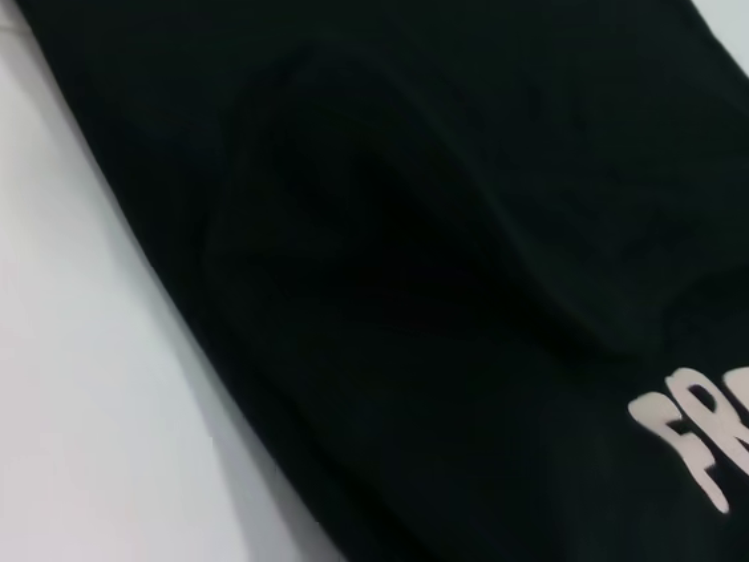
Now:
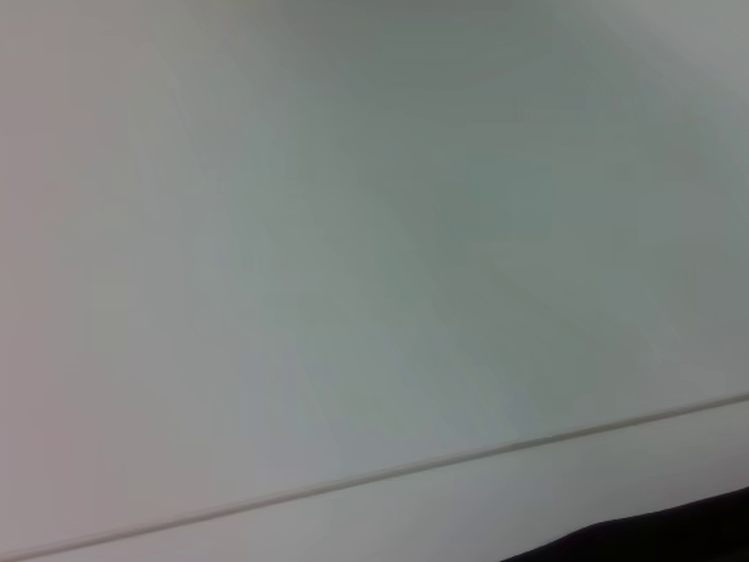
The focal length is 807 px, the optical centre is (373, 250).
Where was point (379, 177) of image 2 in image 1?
out of view
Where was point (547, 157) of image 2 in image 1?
out of view
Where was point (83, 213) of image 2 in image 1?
out of view
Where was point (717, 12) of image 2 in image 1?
out of view
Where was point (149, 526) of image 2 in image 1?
out of view
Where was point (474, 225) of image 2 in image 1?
out of view
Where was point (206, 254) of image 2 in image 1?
out of view
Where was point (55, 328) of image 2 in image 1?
out of view
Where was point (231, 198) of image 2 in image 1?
out of view
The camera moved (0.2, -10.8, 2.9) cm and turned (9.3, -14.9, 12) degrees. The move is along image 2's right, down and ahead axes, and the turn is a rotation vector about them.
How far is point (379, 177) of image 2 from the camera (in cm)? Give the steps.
Same point in image 1: out of view, so can't triangulate
Depth by eye ≈ 48.7 cm
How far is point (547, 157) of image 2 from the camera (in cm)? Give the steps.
Same point in image 1: out of view, so can't triangulate
Depth by eye ≈ 53.1 cm
